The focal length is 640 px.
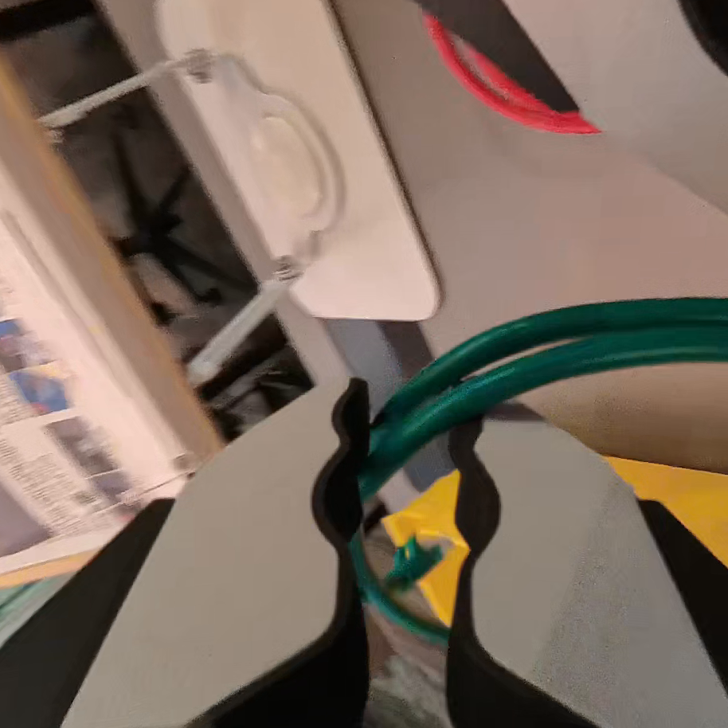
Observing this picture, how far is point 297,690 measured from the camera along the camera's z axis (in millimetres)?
65

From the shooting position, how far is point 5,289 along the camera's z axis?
0.320 metres

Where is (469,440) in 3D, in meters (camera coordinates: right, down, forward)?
(0.018, 0.014, 0.107)

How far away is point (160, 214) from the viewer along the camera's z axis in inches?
78.68

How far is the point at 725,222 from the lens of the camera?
25.6 cm

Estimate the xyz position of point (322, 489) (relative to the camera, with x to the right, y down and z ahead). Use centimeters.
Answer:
(-0.6, 1.9, 9.4)

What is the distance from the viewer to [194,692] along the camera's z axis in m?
0.064

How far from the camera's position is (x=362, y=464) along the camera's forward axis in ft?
0.386

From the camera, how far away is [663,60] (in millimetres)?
79

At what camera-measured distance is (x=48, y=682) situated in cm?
6.7

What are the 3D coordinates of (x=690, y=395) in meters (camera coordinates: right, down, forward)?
(0.165, 0.018, 0.312)

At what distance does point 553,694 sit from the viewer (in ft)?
0.201
